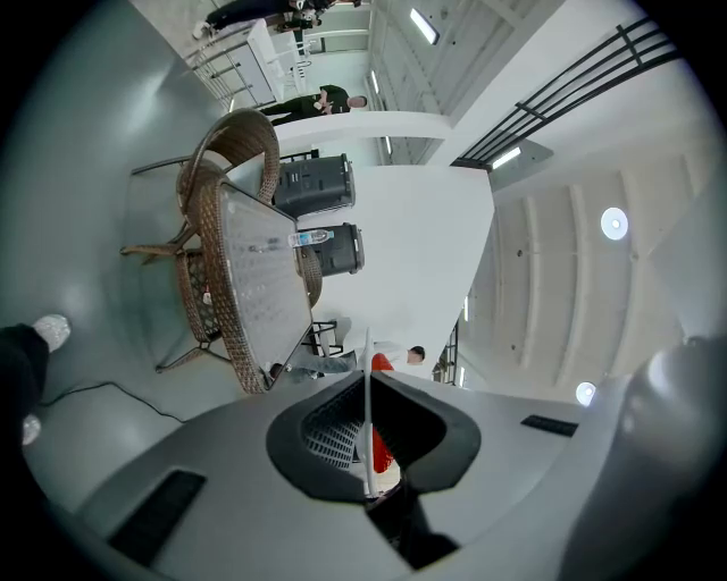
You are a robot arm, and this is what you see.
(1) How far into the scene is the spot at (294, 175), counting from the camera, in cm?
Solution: 159.5
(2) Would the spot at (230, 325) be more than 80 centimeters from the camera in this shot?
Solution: no
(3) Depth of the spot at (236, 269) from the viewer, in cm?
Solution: 39.1
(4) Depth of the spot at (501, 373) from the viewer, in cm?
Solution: 508.6
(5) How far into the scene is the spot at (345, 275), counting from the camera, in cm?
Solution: 271.3
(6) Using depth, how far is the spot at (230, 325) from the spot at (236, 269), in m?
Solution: 0.145
